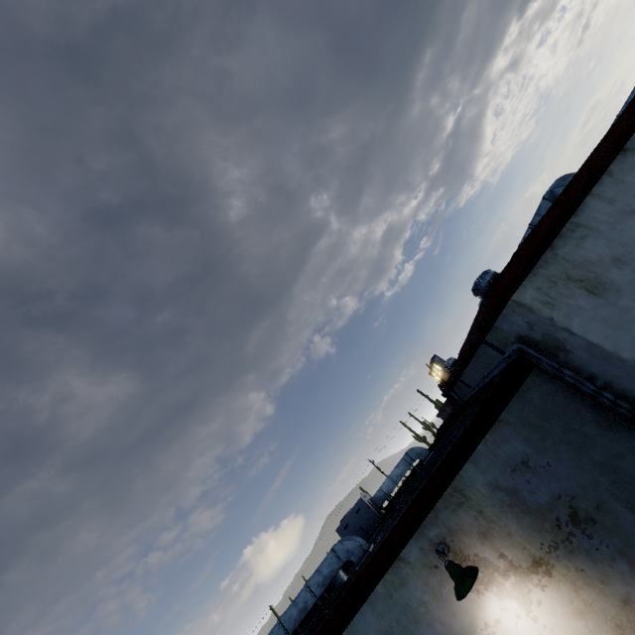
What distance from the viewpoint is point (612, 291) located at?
3541mm

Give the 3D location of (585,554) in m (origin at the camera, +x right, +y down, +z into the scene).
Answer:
(3.43, 3.02, 4.05)

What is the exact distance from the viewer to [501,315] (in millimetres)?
4293

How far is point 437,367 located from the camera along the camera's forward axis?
20.3 metres

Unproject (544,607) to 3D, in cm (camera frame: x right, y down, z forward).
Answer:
(286, 366, 400)

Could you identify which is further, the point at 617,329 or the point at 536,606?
the point at 536,606

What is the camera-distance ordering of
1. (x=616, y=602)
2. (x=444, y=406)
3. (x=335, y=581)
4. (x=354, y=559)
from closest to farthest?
(x=616, y=602)
(x=354, y=559)
(x=335, y=581)
(x=444, y=406)

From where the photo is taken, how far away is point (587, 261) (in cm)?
372

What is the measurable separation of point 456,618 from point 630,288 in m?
4.66

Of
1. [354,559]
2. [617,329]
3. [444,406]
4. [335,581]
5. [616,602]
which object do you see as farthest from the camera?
[444,406]

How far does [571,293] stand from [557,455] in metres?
2.41

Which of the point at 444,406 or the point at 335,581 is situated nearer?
the point at 335,581

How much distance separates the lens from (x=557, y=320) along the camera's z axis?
11.8 feet

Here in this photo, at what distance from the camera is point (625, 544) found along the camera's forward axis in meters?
3.98

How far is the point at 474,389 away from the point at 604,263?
6.01m

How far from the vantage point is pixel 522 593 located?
4.11 meters

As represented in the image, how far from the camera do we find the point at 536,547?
13.8 feet

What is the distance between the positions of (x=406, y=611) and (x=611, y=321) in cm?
458

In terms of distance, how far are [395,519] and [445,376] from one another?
50.1 ft

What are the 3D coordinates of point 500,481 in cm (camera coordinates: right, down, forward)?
(263, 236, 456)

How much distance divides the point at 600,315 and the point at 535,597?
12.0ft

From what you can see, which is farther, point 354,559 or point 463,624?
point 354,559

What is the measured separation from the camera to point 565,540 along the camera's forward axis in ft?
13.6
